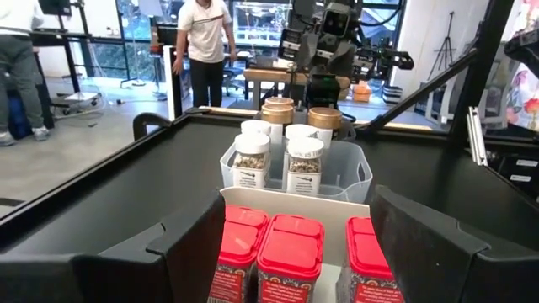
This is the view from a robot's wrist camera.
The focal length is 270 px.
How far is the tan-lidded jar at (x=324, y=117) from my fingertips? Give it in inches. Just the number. 14.0
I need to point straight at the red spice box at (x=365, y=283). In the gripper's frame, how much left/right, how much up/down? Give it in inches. 2.3 to the right, then 4.0 down
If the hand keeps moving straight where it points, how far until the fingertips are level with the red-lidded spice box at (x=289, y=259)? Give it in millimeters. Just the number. 65
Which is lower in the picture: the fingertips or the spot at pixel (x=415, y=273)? the spot at pixel (x=415, y=273)
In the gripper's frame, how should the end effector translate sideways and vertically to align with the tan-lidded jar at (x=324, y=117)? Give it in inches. 2.9 to the right, then 1.6 down
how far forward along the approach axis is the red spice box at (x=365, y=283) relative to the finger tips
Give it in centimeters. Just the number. 5.9
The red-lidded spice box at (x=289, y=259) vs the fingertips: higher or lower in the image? lower
